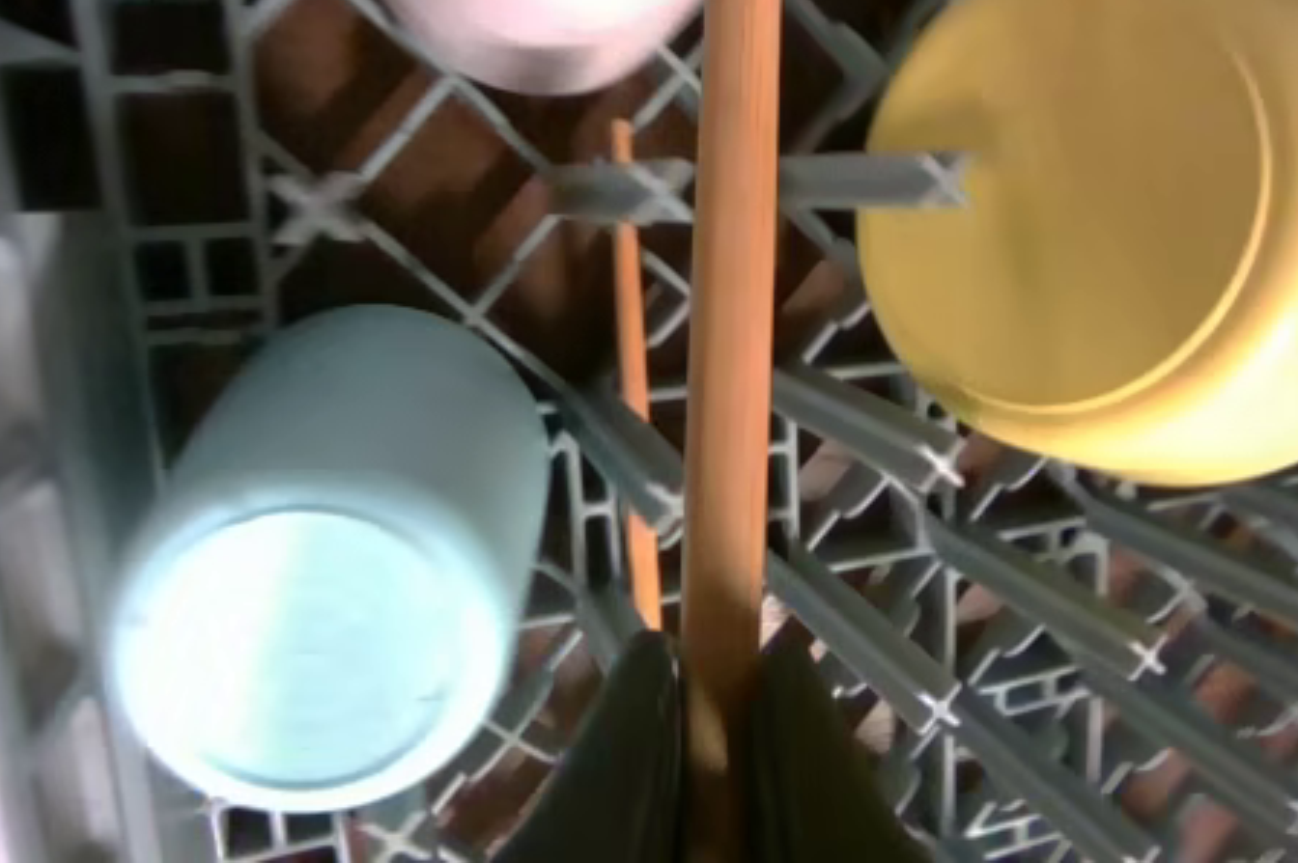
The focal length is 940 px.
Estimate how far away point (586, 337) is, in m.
0.244
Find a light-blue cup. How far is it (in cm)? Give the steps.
Location: (334, 548)
Edge pixels: (153, 514), (521, 606)
Size in pixels = sqrt((521 - 153)^2 + (606 - 514)^2) = 379 px
Physical size: about 5.3 cm
Depth = focal length * physical size / size in pixels = 940 * 5.3 / 379 = 13.1 cm
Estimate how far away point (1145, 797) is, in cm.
32.3
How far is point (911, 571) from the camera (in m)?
0.273
